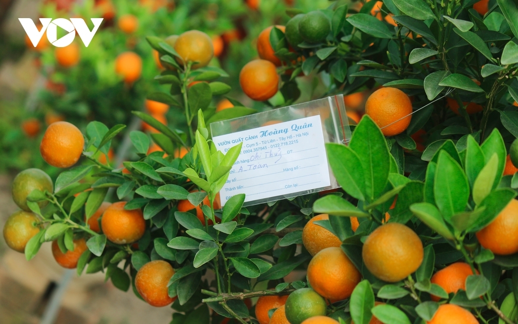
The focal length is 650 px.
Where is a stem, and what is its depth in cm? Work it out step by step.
Location: (248, 295)
Opposite edges: (201, 300), (293, 290)
Apparent size = √((293 − 201)² + (300 − 290)²) = 93 px
Actual size ≈ 7.0 cm
Depth = focal length × actual size ÷ apparent size = 650 × 7.0 ÷ 93 = 48.9 cm
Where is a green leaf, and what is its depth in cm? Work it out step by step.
Location: (372, 155)
Opposite edges: (364, 115), (378, 195)
Apparent size = √((378 − 364)² + (195 − 115)²) = 81 px
Actual size ≈ 5.2 cm
Depth = focal length × actual size ÷ apparent size = 650 × 5.2 ÷ 81 = 41.7 cm
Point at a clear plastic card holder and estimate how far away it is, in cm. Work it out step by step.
Location: (285, 142)
Opposite edges: (220, 191), (347, 118)
Apparent size = √((347 − 220)² + (191 − 118)²) = 146 px
Actual size ≈ 11.7 cm
Depth = focal length × actual size ÷ apparent size = 650 × 11.7 ÷ 146 = 52.1 cm
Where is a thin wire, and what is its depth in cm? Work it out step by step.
Location: (420, 108)
Opposite edges: (381, 128), (453, 89)
Apparent size = √((453 − 381)² + (128 − 89)²) = 82 px
Actual size ≈ 6.2 cm
Depth = focal length × actual size ÷ apparent size = 650 × 6.2 ÷ 82 = 49.1 cm
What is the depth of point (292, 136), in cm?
51.8
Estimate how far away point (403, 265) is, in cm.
39.4
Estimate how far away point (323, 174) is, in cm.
50.7
